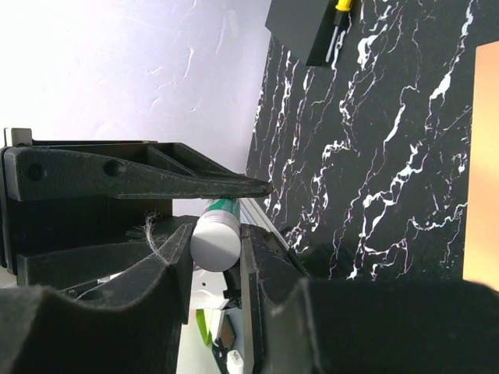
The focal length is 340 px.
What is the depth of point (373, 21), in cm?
41.2
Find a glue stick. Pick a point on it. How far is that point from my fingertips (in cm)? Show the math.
Where the fingertips would meet: pixel (216, 230), depth: about 14.9 cm
Glue stick: pixel (216, 233), depth: about 12.8 cm
Ahead = object depth - fingertip depth = 12.8 - 14.9 = -2.1 cm
Right of the fingertips: about 0.1 cm
Down from the fingertips: about -0.1 cm
Straight-line distance = sqrt(ahead^2 + right^2 + down^2) = sqrt((-2.1)^2 + 0.1^2 + (-0.1)^2) = 2.1 cm
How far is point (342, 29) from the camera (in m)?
0.460
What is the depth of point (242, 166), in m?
0.836
